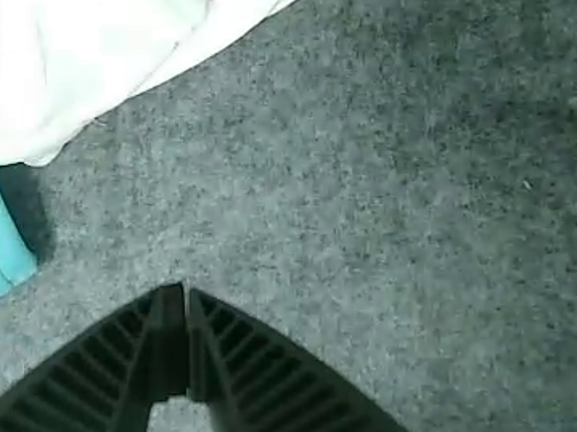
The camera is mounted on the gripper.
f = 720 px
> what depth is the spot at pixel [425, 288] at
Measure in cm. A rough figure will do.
25 cm
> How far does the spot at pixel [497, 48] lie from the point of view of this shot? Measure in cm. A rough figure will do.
25 cm
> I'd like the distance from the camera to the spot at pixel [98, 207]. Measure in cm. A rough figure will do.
25 cm
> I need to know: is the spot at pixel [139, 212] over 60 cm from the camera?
No
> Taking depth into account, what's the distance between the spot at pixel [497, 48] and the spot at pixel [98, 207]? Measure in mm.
145 mm
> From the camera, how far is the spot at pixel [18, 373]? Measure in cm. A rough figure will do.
26 cm
